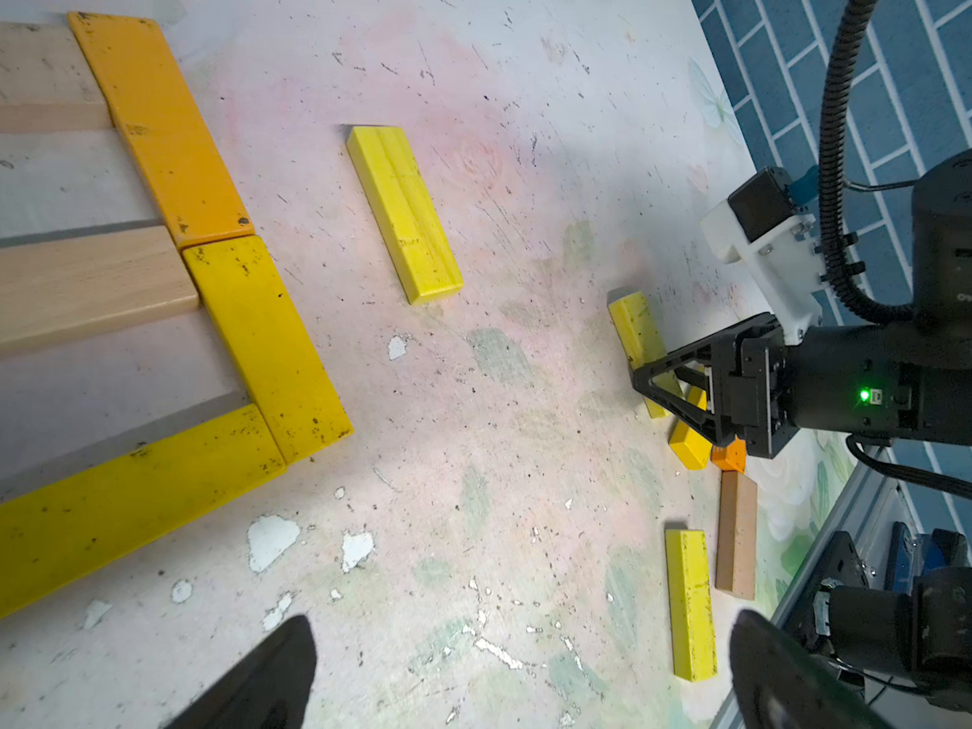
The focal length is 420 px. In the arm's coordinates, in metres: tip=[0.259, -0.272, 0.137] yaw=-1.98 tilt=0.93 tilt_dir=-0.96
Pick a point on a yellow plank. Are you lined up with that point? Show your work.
Yellow plank: pixel (21, 549)
Going straight down, the gripper lands at: (366, 566)
Gap right in the image ≈ -0.107 m
Gap up in the image ≈ 0.013 m
Image right, in the arm's axes = (cos(yaw), sin(yaw)) = (cos(-1.98), sin(-1.98)) = (-0.398, -0.917)
Image up, in the arm's axes = (-sin(yaw), cos(yaw)) = (0.917, -0.398)
Move = gap right * image right + gap up * image up = -0.107 * (-0.398, -0.917) + 0.013 * (0.917, -0.398) = (0.055, 0.093) m
Goal = tip + move = (0.259, -0.272) + (0.055, 0.093) = (0.314, -0.179) m
Distance to move = sqrt(0.055^2 + 0.093^2) = 0.108 m
Lined up (within 0.02 m)? 0.108 >= 0.02, so no
